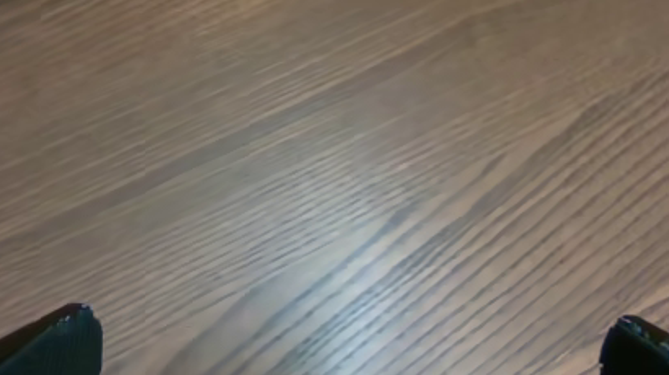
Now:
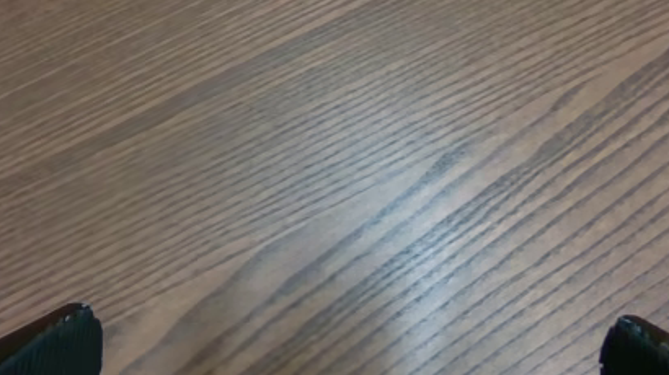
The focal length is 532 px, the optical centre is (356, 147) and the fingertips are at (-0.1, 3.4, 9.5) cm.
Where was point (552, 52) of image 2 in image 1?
[481, 128]
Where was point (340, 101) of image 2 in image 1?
[312, 167]
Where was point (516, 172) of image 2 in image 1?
[455, 224]
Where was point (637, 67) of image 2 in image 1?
[545, 141]
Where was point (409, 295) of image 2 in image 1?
[372, 328]
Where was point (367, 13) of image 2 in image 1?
[334, 95]
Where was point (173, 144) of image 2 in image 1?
[170, 203]
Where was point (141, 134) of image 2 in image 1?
[142, 195]
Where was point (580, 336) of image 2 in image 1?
[509, 357]
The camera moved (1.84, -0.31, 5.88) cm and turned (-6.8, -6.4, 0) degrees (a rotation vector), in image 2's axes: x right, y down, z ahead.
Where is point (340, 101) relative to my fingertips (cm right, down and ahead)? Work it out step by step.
Match in image 1: (312, 167)
Lens distortion: small
With the camera's turn undone = (312, 167) rotated by (6.8, 6.4, 0) degrees = (372, 104)
Disparity in x = 372 - 340 = 32 px
Pixels from centre = 372 - 356 = 16 px
Depth = (focal length * move right - pixels from centre * move ahead) / disparity = (532 * 1.84 - 16 * 5.88) / 32 = (978.88 - 94.08) / 32 = 884.8 / 32 = 27.6 cm
Right of the camera = (x - centre x) * depth / focal length = (340 - 356) * 27.6 / 532 = -0.8 cm
Down from the camera = (y - centre y) * depth / focal length = (101 - 147) * 27.6 / 532 = -2.4 cm
Offset = (right, down, depth) - fingertips = (-0.8, -2.4, 27.6) - (-0.1, 3.4, 9.5) = (-0.7, -5.8, 18.1) cm
Between the fingers? no
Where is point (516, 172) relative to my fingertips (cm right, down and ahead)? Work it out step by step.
Match in image 1: (455, 224)
Lens distortion: small, but the point shifts too little to triangulate reliably
Depth by eye: about 26.3 cm
Right of the camera = (x - centre x) * depth / focal length = (516 - 356) * 26.3 / 532 = 7.9 cm
Down from the camera = (y - centre y) * depth / focal length = (172 - 147) * 26.3 / 532 = 1.2 cm
Offset = (right, down, depth) - fingertips = (7.9, 1.2, 26.3) - (-0.1, 3.4, 9.5) = (8.0, -2.2, 16.8) cm
Between the fingers? no
